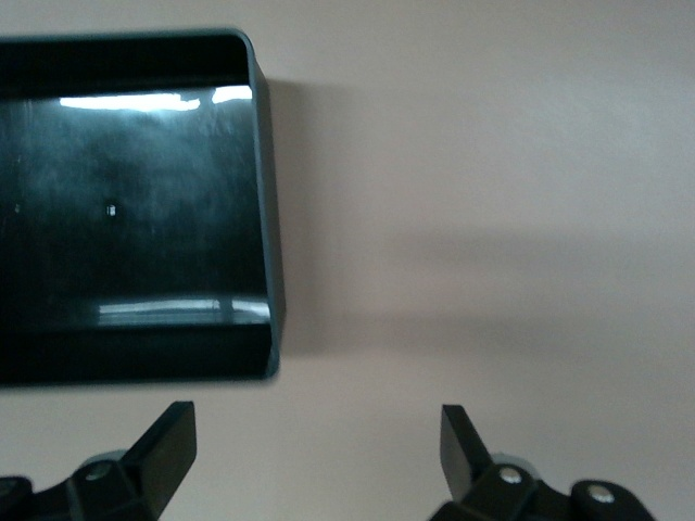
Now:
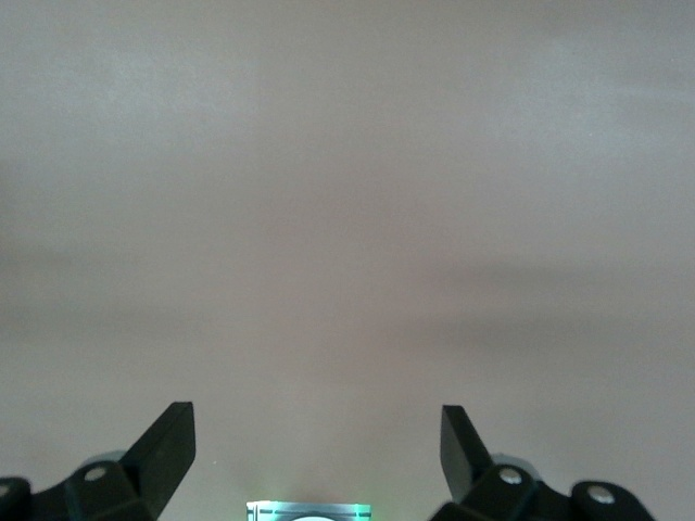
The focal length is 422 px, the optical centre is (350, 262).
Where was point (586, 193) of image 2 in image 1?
out of view
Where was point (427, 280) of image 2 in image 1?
[508, 405]
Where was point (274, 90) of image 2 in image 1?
[314, 153]
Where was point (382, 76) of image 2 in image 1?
[466, 137]
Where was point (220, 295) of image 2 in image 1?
[232, 417]
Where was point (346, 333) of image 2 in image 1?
[397, 468]
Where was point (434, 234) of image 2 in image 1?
[523, 348]
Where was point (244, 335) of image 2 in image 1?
[262, 467]
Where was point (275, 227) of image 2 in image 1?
[308, 333]
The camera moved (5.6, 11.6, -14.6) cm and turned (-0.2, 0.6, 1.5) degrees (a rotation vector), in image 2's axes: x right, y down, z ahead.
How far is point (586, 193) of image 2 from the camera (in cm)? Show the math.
In image 1: out of view, so can't triangulate
Depth by eye ~ 55.5 cm
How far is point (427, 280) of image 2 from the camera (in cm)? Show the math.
In image 1: (508, 405)
Lens distortion: small
Corrected for the turn = (508, 405) rotated by (0.2, -0.6, -1.5) degrees = (506, 399)
Parallax in y = 399 - 280 = 119 px
Pixels from centre = 399 - 262 = 137 px
Depth = (focal length * move down - pixels from centre * move ahead) / parallax = (422 * 11.6 - 137 * (-14.6)) / 119 = (4895.2 - (-2000.2)) / 119 = 6895.4 / 119 = 57.9 cm
